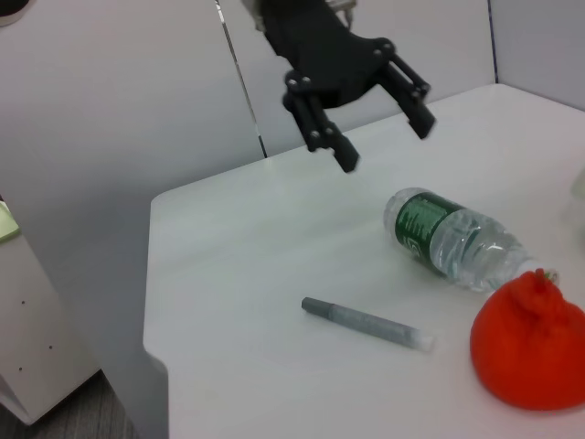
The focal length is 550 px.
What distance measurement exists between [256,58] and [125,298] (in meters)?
0.454

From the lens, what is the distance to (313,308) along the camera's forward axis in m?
0.498

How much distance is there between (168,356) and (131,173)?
430 mm

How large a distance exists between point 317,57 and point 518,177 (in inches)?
12.60

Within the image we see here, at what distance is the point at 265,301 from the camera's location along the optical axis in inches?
21.26

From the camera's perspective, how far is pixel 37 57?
0.754 m

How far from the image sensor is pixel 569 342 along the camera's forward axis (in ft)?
1.116

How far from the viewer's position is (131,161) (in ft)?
2.794

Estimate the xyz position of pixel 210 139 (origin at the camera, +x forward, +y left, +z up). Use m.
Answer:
(0.874, 0.139, 0.129)

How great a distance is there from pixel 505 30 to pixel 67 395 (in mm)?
1497

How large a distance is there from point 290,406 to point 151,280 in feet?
0.938

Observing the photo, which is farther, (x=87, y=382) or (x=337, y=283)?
(x=87, y=382)

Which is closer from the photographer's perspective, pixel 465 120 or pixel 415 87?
pixel 415 87

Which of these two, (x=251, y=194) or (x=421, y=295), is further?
(x=251, y=194)

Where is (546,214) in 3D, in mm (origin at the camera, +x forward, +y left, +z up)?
(549, -243, 6)

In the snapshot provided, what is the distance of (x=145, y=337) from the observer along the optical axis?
54.3 cm

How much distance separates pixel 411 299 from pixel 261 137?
0.487 metres

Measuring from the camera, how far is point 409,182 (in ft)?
2.251

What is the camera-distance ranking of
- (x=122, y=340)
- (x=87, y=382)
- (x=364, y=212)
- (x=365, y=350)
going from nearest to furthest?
1. (x=365, y=350)
2. (x=364, y=212)
3. (x=122, y=340)
4. (x=87, y=382)

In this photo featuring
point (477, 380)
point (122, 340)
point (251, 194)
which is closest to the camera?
point (477, 380)

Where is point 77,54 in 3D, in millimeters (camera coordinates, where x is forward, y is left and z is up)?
(767, 304, 228)

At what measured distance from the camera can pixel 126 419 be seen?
1.550 metres

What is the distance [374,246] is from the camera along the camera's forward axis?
576mm
